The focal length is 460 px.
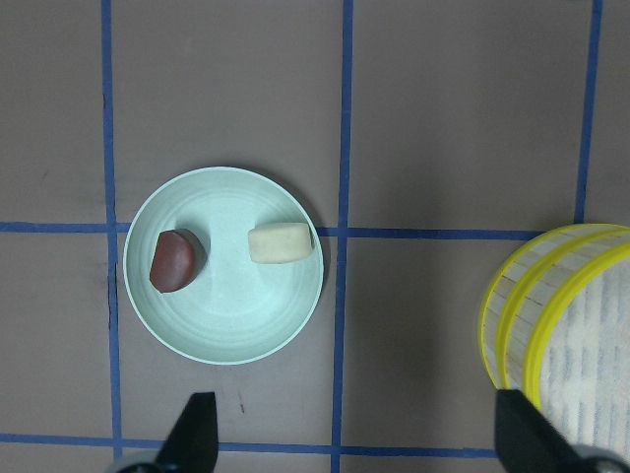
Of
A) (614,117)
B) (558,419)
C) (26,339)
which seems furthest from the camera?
(26,339)

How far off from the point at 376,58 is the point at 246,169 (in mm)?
174

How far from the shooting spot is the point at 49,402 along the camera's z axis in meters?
0.504

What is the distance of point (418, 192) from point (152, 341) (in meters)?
0.328

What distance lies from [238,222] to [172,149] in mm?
102

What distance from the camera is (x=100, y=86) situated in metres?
0.468

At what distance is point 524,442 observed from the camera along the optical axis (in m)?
0.127

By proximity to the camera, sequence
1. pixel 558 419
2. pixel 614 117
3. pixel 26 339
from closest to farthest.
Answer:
pixel 558 419 → pixel 614 117 → pixel 26 339

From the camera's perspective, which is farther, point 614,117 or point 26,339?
point 26,339

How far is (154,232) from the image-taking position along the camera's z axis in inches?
18.37

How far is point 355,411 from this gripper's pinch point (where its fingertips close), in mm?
364

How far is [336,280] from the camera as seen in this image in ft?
1.590

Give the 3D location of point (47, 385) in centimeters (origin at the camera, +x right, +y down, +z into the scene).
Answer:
(-30.1, 16.6, 50.3)

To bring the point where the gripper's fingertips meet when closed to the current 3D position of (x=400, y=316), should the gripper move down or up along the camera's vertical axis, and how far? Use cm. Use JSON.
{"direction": "down", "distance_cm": 2.8}

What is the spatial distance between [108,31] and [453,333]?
1.561 feet

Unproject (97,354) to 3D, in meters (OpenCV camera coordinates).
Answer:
(-0.243, 0.130, 0.498)

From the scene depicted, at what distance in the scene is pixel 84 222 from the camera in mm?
483

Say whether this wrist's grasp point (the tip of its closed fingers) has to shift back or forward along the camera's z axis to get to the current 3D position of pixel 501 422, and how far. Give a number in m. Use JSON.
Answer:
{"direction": "back", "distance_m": 0.018}

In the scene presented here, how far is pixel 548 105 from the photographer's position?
1.514 ft

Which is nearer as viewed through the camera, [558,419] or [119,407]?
[558,419]

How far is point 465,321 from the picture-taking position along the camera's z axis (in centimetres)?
48.6

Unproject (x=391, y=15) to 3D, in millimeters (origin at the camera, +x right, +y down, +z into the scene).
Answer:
(72, -221, 455)

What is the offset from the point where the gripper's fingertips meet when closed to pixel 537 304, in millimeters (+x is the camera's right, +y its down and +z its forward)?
(172, -1, 223)

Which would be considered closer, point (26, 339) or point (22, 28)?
point (22, 28)

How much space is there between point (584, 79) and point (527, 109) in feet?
0.210

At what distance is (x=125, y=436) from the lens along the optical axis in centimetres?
50.7

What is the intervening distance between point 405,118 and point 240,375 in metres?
0.325
